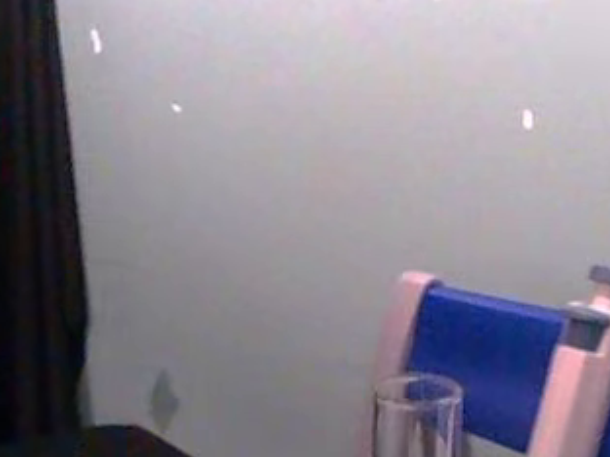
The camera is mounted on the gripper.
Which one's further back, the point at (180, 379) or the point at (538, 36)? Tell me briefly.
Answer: Looks like the point at (180, 379).
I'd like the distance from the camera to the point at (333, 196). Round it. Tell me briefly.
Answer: Approximately 63 centimetres.
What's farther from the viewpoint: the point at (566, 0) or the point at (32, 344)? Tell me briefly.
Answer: The point at (32, 344), I'd say.
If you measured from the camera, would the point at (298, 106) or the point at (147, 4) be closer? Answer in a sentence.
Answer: The point at (298, 106) is the nearer one.
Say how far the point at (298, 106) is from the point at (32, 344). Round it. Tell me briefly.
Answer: Close to 53 centimetres.
